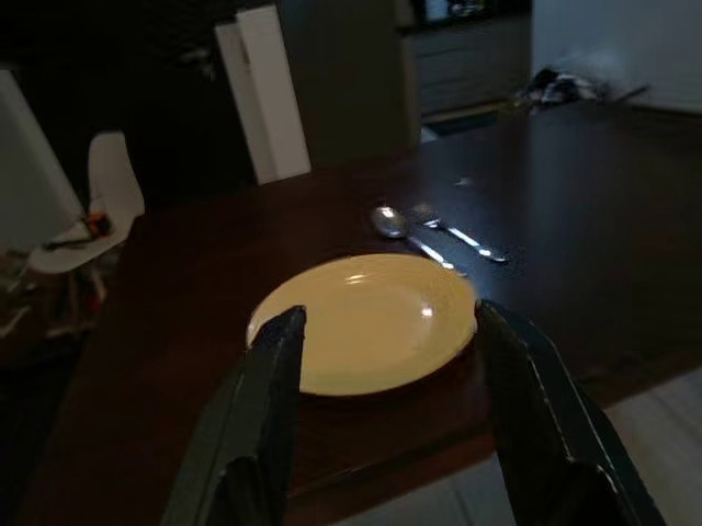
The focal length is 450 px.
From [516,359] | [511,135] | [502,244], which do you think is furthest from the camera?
[511,135]

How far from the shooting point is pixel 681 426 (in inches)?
37.86

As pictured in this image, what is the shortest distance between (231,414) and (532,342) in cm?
5.7

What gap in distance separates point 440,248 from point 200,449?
0.42 metres

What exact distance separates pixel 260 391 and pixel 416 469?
22.0 centimetres

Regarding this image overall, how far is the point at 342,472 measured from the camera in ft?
0.85

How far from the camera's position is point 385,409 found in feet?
0.96

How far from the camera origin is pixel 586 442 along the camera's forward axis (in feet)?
0.22

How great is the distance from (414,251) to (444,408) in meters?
0.21

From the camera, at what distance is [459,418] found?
0.913ft

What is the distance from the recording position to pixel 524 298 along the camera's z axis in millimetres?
371

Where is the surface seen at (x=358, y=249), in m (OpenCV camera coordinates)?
(0.005, -0.015, 0.500)

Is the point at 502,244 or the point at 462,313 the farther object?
the point at 502,244

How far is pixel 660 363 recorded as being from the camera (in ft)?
0.97

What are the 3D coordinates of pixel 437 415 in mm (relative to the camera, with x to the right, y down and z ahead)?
(53, 97, 282)

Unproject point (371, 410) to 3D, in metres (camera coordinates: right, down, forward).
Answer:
(0.012, 0.097, 0.294)

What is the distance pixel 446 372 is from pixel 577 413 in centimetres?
24.8

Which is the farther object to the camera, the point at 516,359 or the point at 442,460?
the point at 442,460

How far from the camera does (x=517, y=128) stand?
2.784 feet

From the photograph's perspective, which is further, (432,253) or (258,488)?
(432,253)

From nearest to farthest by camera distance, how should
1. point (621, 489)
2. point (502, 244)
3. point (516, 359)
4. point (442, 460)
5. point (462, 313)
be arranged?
point (621, 489) → point (516, 359) → point (442, 460) → point (462, 313) → point (502, 244)

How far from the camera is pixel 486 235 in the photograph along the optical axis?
18.80 inches

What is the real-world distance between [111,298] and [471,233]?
408mm
